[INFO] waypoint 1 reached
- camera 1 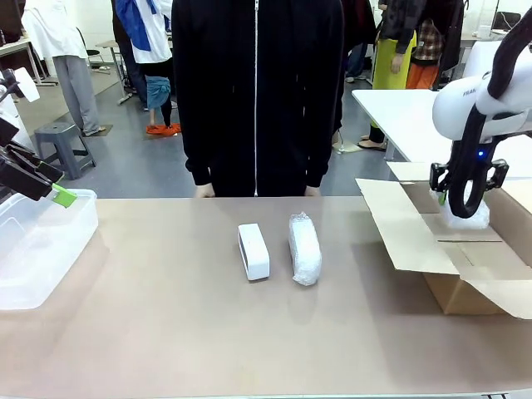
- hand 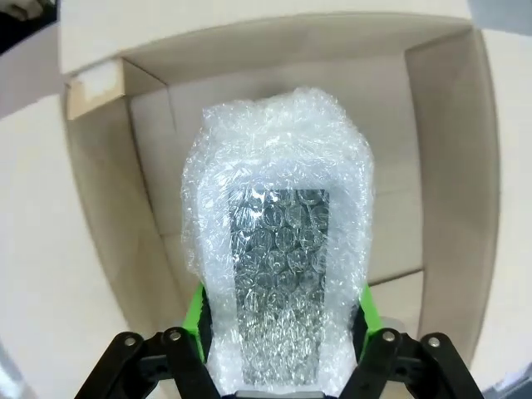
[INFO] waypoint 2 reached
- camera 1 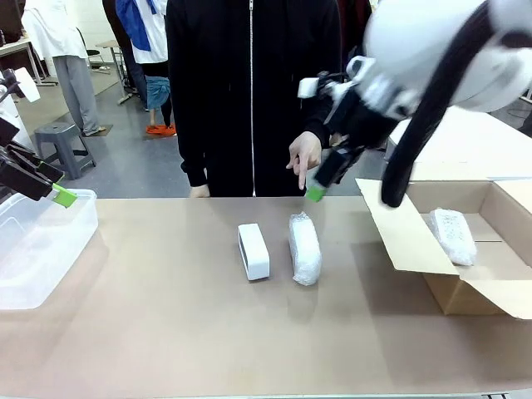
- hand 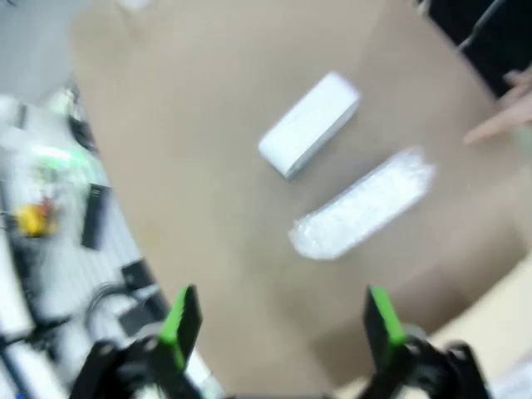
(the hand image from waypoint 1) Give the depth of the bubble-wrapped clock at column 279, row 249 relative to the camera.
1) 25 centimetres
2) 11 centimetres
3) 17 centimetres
2)
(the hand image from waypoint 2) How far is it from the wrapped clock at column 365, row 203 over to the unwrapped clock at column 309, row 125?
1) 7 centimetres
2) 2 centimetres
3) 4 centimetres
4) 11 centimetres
4)
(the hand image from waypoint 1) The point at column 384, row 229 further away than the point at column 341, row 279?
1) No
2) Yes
2)
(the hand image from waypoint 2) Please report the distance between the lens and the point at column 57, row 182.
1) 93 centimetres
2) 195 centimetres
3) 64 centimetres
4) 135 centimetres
3)
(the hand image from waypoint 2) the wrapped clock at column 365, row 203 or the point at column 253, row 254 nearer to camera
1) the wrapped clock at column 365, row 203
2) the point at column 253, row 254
1)
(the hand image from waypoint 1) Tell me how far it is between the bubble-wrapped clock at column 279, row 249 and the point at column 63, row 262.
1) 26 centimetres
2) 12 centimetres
2)
